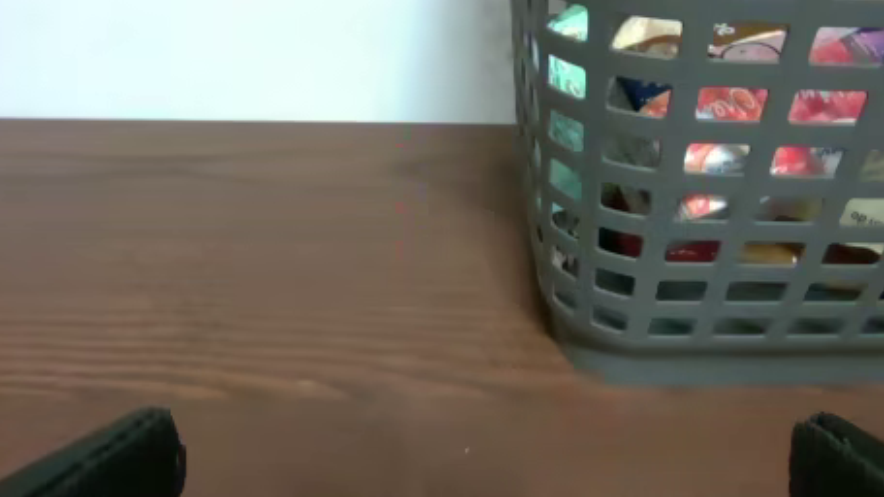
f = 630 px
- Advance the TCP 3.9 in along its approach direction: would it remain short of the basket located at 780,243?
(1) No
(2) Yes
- (2) Yes
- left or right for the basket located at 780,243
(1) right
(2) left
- (1) right
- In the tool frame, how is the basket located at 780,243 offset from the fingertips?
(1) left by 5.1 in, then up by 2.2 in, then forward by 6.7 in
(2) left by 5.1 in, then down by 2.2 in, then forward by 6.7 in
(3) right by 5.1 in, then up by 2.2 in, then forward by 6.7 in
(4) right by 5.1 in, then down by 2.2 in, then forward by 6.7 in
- (4) right by 5.1 in, then down by 2.2 in, then forward by 6.7 in
